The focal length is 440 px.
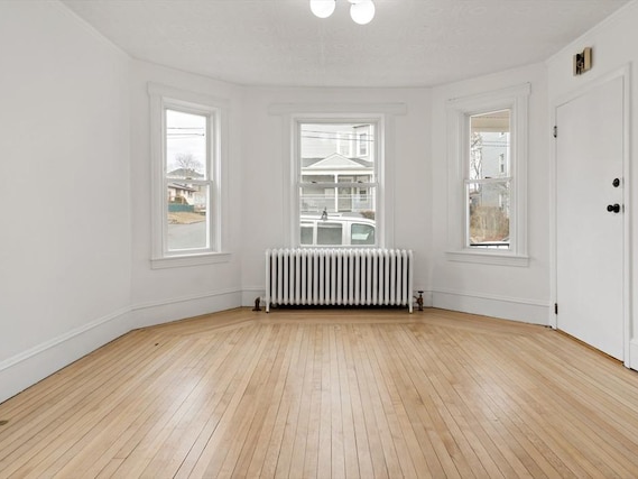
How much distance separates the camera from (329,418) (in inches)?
91.9

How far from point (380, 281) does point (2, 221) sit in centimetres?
348

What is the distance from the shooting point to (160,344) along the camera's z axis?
3.79 m

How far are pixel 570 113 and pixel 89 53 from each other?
4.09m

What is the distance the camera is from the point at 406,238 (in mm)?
5229

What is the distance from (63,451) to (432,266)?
13.4 feet

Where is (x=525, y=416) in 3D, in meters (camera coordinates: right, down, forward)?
(1.10, 0.94, 2.32)

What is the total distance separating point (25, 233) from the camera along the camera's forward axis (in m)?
2.83

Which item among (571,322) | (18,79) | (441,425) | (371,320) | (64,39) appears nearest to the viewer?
(441,425)

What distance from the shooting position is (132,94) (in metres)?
4.33

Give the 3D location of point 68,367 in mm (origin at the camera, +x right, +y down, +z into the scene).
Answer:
(-1802, 923, 3260)

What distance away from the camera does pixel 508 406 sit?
245 centimetres

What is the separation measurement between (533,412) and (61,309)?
3.17m

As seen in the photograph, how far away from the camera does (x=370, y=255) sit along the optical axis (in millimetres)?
4955

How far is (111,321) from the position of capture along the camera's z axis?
396 centimetres

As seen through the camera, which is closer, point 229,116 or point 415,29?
point 415,29

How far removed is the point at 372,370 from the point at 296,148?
10.0ft

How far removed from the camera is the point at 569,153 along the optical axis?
3888 millimetres

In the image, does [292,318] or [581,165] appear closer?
[581,165]

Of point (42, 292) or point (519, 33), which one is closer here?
point (42, 292)

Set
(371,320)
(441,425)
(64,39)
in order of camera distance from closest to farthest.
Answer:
(441,425), (64,39), (371,320)

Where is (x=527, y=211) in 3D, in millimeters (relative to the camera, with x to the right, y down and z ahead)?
(2130, -286, 4448)

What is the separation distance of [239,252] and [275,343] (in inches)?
67.8
